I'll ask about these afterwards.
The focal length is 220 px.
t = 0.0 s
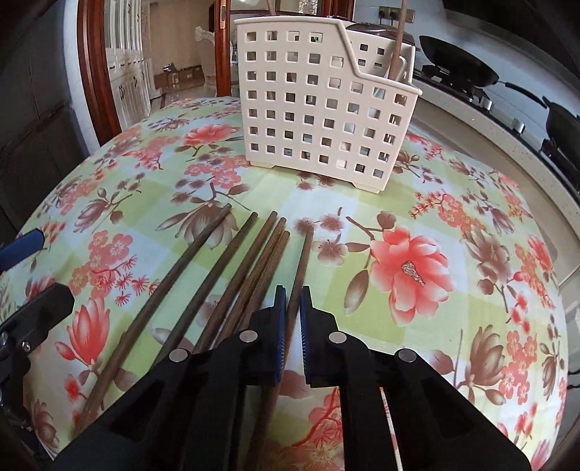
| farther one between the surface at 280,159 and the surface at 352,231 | The surface at 280,159. |
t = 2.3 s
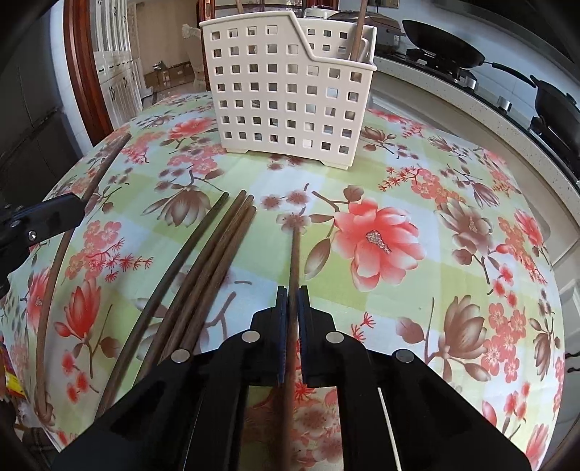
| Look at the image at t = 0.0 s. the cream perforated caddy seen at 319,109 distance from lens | 15 centimeters. |
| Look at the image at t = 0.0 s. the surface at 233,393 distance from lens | 5 centimeters. |
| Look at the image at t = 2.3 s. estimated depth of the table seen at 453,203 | 19 centimeters. |
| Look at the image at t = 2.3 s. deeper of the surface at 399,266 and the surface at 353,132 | The surface at 353,132. |
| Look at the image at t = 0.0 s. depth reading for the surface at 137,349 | 10 centimeters. |
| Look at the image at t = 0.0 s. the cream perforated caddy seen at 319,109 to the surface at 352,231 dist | 10 centimeters. |
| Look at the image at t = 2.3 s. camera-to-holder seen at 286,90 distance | 16 centimeters. |
